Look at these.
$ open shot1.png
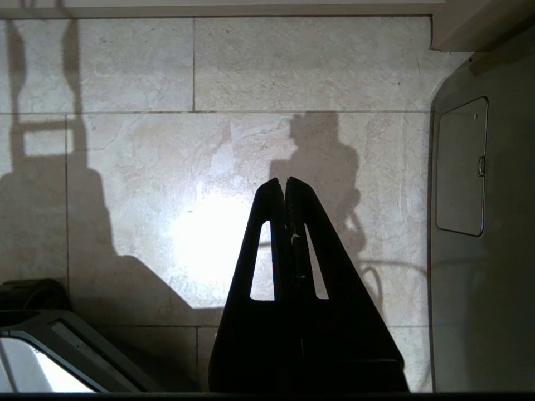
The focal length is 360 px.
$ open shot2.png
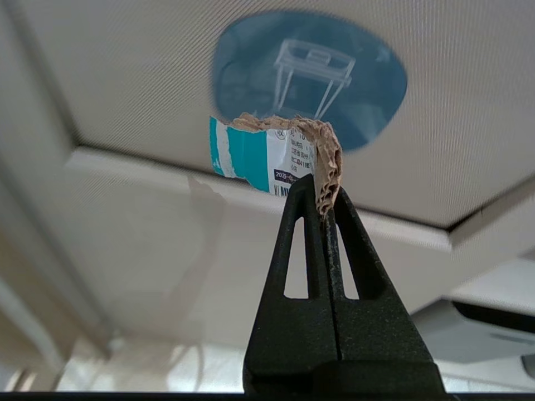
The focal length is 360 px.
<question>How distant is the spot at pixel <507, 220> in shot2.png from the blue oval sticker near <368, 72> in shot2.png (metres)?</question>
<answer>0.164 metres</answer>
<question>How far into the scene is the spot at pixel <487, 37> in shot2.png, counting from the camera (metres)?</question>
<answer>0.154 metres</answer>
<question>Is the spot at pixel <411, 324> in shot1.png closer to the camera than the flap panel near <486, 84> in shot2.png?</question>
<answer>nope</answer>
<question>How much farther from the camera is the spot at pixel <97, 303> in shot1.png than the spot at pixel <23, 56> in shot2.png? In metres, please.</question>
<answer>0.359 metres</answer>
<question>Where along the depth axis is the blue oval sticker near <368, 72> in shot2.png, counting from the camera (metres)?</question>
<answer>0.177 metres</answer>
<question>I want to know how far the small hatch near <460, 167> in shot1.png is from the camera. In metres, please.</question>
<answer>0.470 metres</answer>
